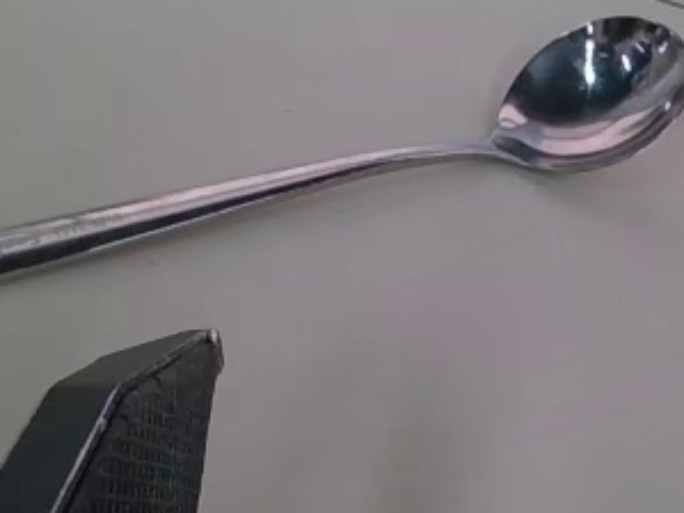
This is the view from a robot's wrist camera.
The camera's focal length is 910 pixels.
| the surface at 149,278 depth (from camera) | 0.177 metres. |
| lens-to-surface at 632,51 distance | 0.226 metres. |
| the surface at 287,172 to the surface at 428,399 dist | 0.065 metres. |
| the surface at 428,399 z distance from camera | 0.164 metres. |
